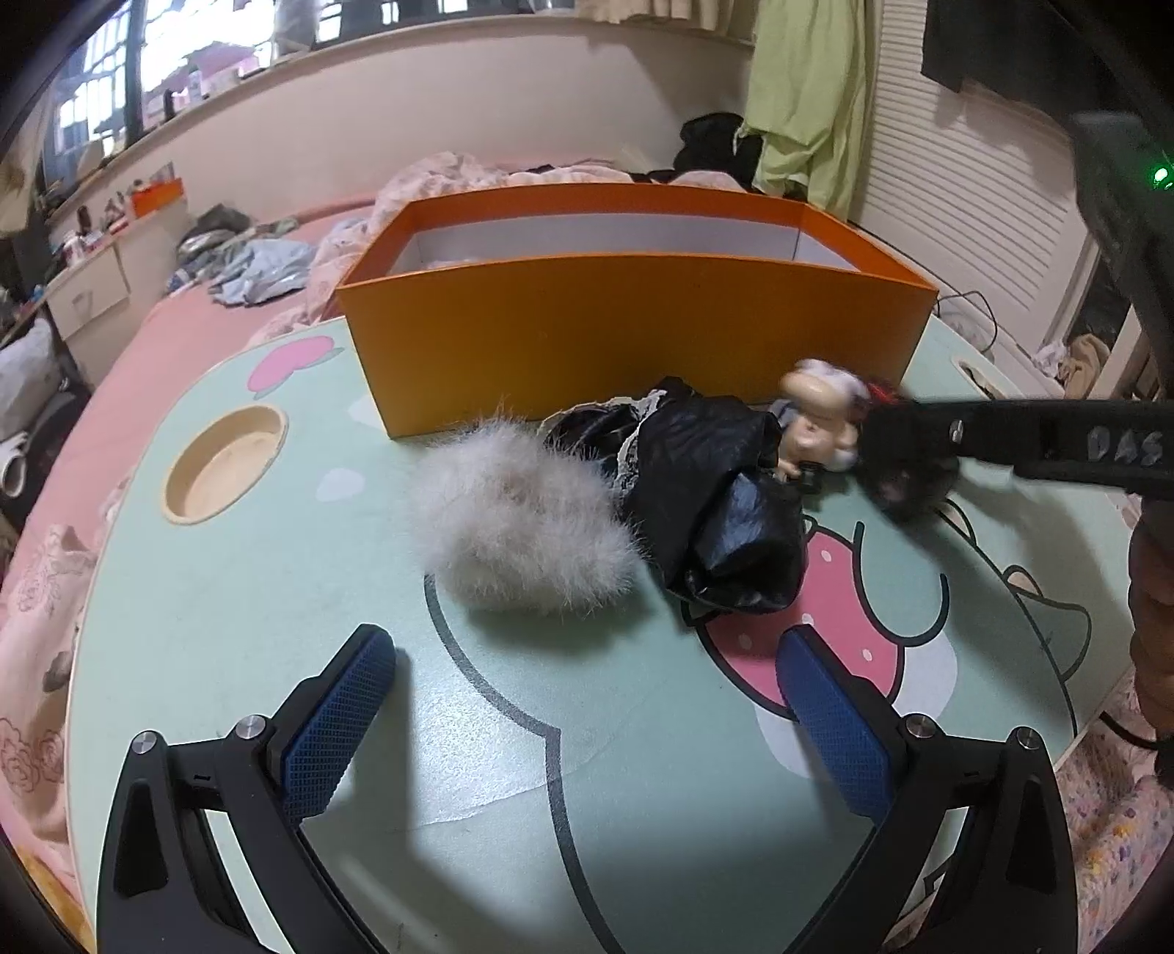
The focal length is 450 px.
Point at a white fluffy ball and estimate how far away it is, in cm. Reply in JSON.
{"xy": [515, 521], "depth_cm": 8.9}
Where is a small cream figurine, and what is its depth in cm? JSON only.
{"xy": [821, 392], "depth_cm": 13.1}
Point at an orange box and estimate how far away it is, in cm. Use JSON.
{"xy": [527, 299], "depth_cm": 12.3}
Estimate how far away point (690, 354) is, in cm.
15.0
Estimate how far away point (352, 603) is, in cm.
11.6
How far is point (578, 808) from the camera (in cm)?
8.3
